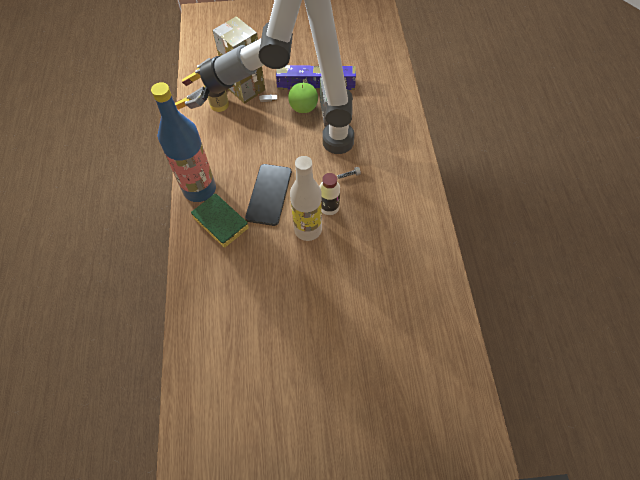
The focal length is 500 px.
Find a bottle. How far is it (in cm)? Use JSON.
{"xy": [330, 194], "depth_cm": 101.9}
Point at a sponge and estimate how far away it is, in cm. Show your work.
Location: (220, 220)
Opposite edges: (207, 231), (231, 207)
Apparent size = √((231 - 207)² + (231 - 207)²) = 34 px
True size ≈ 7.3 cm
Depth = focal length × true size / apparent size = 500 × 7.3 / 34 = 107.4 cm
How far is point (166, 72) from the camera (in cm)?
247.2
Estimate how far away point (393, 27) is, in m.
1.371
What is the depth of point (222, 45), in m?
1.127
